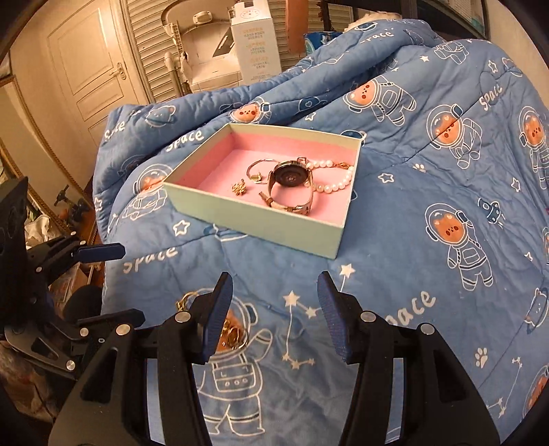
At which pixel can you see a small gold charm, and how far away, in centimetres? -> (238, 188), 26 centimeters
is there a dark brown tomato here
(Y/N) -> N
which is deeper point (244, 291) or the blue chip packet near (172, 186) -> Not found
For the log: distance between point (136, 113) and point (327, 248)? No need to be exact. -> 39 centimeters
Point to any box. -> (254, 220)
